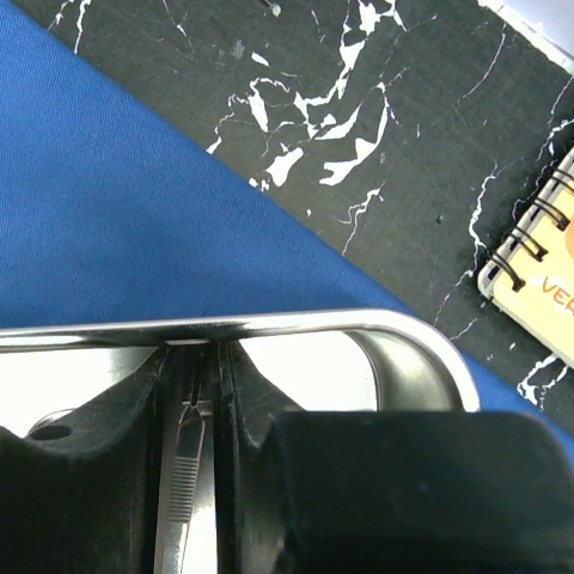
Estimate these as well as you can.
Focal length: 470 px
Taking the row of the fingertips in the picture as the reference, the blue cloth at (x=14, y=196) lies above it.
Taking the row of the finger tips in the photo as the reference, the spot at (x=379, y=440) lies below it.
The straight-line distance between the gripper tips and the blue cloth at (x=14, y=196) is 7 centimeters.
